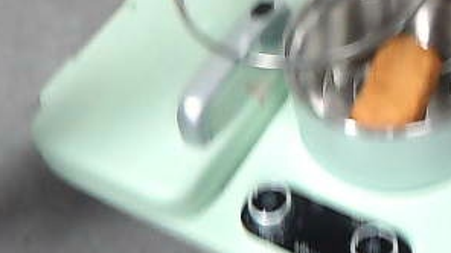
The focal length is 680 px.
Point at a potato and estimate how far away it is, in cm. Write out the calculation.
Pixel: (395, 81)
Opposite edges: (367, 73), (429, 99)
Apparent span = sqrt((429 - 367)**2 + (99 - 73)**2) = 67 px
True span ~ 4.6 cm
Depth = focal length * true span / apparent span = 680 * 4.6 / 67 = 46.7 cm
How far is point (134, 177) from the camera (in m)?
0.517
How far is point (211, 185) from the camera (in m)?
0.524
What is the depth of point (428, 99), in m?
0.470
